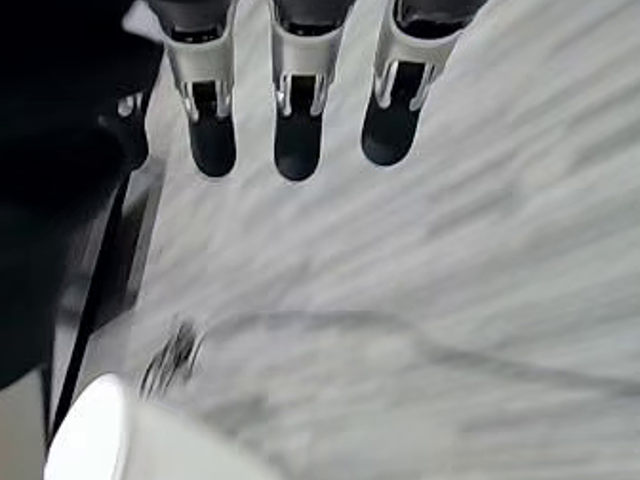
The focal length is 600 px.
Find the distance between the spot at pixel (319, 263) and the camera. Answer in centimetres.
Seen from the camera, the spot at pixel (319, 263) lies at a depth of 119.8 centimeters.
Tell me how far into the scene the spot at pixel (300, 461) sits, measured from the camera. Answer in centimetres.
The picture puts the spot at pixel (300, 461) at a depth of 99.4 centimeters.
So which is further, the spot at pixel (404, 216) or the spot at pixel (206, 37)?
In terms of distance to the camera, between the spot at pixel (404, 216) and the spot at pixel (206, 37) the larger belongs to the spot at pixel (404, 216).
